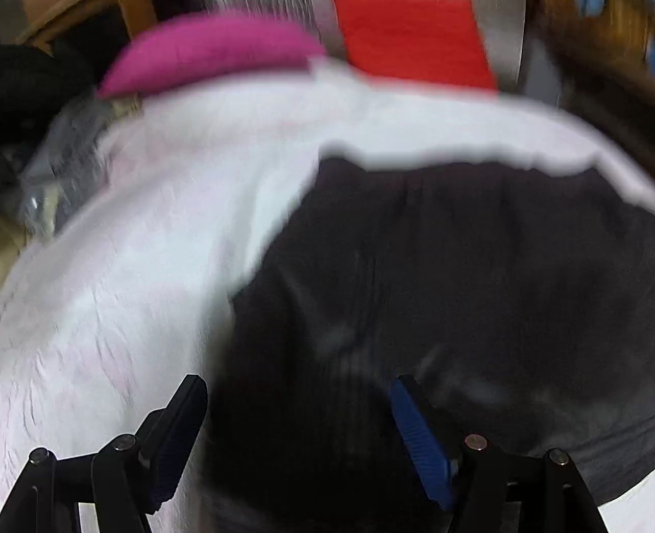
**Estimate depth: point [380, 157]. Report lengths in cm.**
Along the camera's viewing axis, point [380, 157] is 38.1 centimetres out.

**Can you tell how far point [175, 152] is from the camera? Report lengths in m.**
The range from the camera to point [175, 152] is 0.454 metres.

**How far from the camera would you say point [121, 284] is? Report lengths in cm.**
Point [121, 284] lies at roughly 25.1 centimetres from the camera.

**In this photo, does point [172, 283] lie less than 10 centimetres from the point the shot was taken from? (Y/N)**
N

